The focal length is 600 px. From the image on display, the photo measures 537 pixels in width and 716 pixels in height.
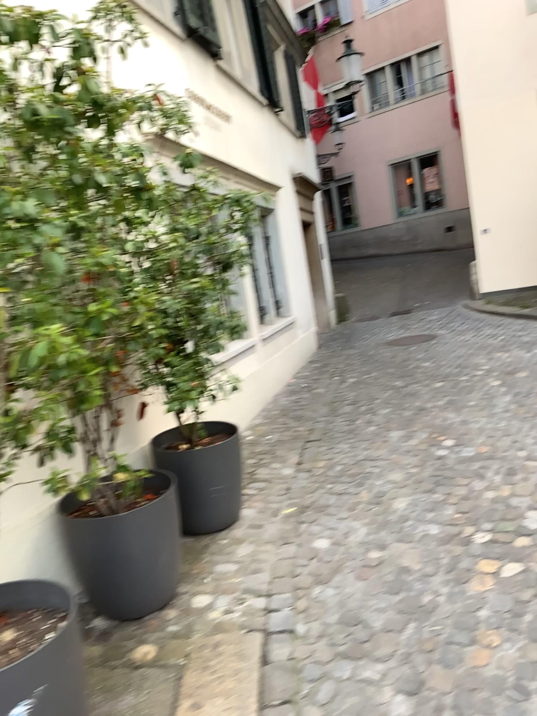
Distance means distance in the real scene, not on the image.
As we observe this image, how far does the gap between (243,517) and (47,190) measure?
2.35 meters

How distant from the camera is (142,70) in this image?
463 centimetres

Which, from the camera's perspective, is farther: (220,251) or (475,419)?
(475,419)

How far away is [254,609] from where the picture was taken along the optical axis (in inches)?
104

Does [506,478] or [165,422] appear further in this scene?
[165,422]

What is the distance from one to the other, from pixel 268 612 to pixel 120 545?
2.31ft

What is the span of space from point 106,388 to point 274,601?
4.02 feet

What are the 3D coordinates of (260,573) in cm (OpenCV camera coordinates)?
(-5, 106, 292)

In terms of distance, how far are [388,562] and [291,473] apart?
4.67 ft

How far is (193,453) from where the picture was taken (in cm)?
328

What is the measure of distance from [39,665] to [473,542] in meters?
2.01

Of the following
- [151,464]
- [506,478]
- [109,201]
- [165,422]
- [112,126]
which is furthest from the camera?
[165,422]

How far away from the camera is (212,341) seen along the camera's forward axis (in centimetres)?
303

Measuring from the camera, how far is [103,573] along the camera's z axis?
2.60 m

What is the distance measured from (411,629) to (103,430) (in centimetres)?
155

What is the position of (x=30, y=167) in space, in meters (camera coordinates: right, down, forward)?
(-0.72, -0.56, 1.80)

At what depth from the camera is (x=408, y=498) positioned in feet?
11.4

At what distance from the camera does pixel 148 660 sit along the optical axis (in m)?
2.39

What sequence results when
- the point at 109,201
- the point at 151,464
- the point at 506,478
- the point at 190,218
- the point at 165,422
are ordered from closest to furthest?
the point at 109,201
the point at 190,218
the point at 151,464
the point at 506,478
the point at 165,422

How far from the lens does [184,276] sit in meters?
2.75

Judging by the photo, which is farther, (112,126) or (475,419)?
(475,419)

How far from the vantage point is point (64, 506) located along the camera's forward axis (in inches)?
101

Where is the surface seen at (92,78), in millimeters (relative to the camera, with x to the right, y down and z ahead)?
(-549, -860, 1855)
